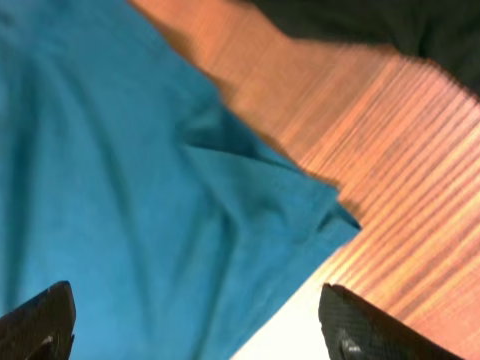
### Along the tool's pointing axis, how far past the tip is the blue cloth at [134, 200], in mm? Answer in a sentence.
The blue cloth at [134, 200] lies ahead of the gripper tips, along the gripper axis, by 222 mm.

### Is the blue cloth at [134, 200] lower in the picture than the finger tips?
No.

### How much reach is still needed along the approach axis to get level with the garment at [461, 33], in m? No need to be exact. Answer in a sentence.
The gripper's remaining advance to be level with the garment at [461, 33] is 0.16 m.

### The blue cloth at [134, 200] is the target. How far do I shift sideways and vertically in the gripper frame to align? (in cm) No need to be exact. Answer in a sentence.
The alignment correction needed for the blue cloth at [134, 200] in the tool frame is 7 cm left and 9 cm down.

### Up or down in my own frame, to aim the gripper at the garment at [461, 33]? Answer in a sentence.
In gripper coordinates, the vertical direction toward the garment at [461, 33] is up.

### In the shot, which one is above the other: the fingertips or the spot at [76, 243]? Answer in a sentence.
In the shot, the spot at [76, 243] is above the fingertips.

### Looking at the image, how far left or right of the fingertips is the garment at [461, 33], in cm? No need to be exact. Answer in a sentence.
To be in line with the garment at [461, 33], the fingertips should slide 17 cm right.

